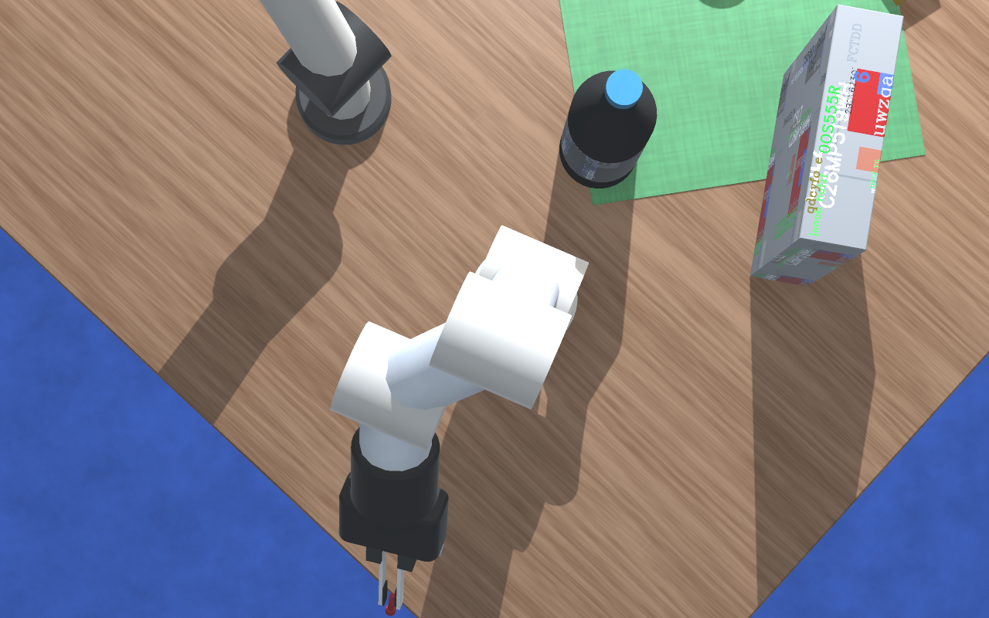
> In three-dimensional space, how far apart are pixel (631, 314) and pixel (345, 110)?
0.33 m
> At what distance from the camera does the box near (827, 147) appear?
1.71 m
> For this image, determine the depth of pixel (781, 89).
2.00 m
> Give the 3D distance separating pixel (781, 89) and the bottle near (607, 128).
0.30 m
> How long would a straight line from pixel (859, 386) to the box near (827, 147) be?
0.35 m
> Pixel (516, 328) or the bottle near (607, 128), which one's closer?
pixel (516, 328)
